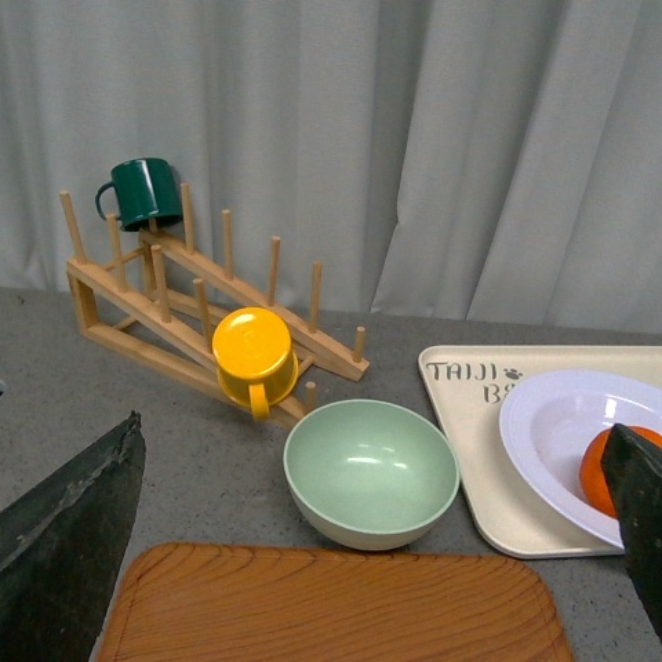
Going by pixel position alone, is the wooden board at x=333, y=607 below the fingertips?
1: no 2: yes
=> 2
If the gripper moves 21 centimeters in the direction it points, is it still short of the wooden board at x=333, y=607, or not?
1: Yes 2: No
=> 2
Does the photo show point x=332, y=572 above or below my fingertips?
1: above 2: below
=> 2
